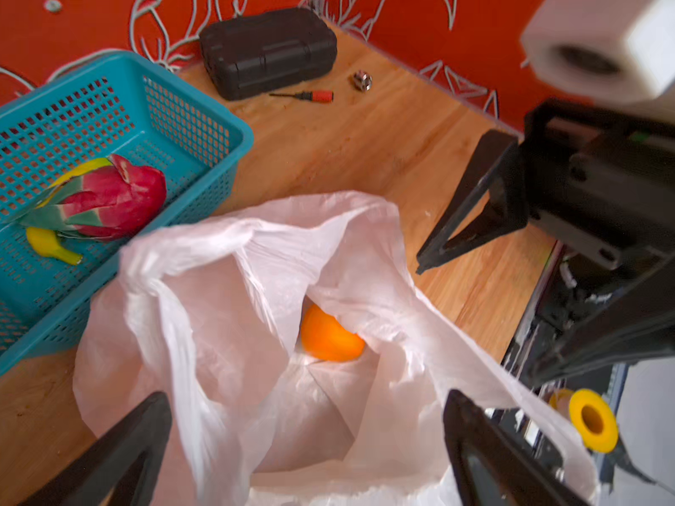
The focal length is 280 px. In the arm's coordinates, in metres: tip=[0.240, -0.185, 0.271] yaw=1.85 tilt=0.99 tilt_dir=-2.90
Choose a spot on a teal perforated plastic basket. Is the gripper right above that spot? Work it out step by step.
Teal perforated plastic basket: pixel (200, 118)
Going straight down, the gripper lands at: (288, 415)
Error right in the picture ~ -0.130 m
Error up in the picture ~ 0.333 m
Picture right, in the arm's axes = (cos(yaw), sin(yaw)) = (cos(1.85), sin(1.85)) = (-0.276, 0.961)
Picture up, in the arm's axes = (-sin(yaw), cos(yaw)) = (-0.961, -0.276)
Move = error right * picture right + error up * picture up = -0.130 * (-0.276, 0.961) + 0.333 * (-0.961, -0.276) = (-0.284, -0.217) m
Goal = tip + move = (0.240, -0.185) + (-0.284, -0.217) = (-0.044, -0.402) m
Length of the move = sqrt((-0.284)**2 + (-0.217)**2) = 0.357 m
Lined up (within 0.02 m)? 0.357 >= 0.02, so no
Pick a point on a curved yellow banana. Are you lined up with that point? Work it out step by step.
Curved yellow banana: pixel (51, 245)
Going straight down, the gripper lands at: (288, 415)
Error right in the picture ~ -0.296 m
Error up in the picture ~ 0.170 m
Picture right, in the arm's axes = (cos(yaw), sin(yaw)) = (cos(1.85), sin(1.85)) = (-0.276, 0.961)
Picture up, in the arm's axes = (-sin(yaw), cos(yaw)) = (-0.961, -0.276)
Move = error right * picture right + error up * picture up = -0.296 * (-0.276, 0.961) + 0.170 * (-0.961, -0.276) = (-0.082, -0.331) m
Goal = tip + move = (0.240, -0.185) + (-0.082, -0.331) = (0.158, -0.516) m
Length of the move = sqrt((-0.082)**2 + (-0.331)**2) = 0.341 m
Lined up (within 0.02 m)? 0.341 >= 0.02, so no
